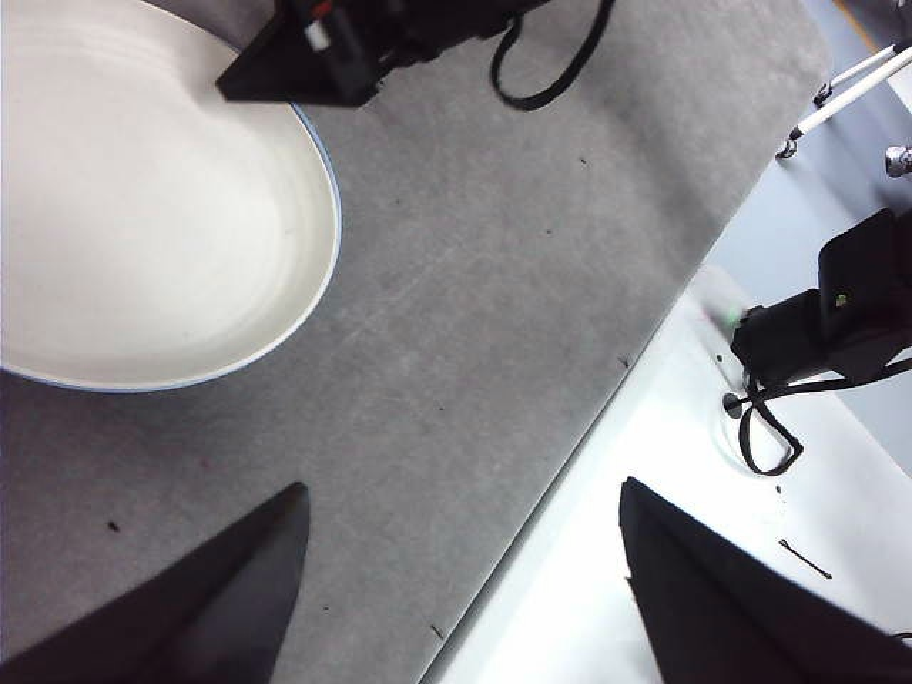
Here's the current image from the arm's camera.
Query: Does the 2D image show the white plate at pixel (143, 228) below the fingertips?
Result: No
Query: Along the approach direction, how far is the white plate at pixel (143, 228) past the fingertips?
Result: Approximately 19.9 cm
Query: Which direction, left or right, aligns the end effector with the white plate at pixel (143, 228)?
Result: Left
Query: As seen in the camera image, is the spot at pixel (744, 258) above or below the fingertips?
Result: Above
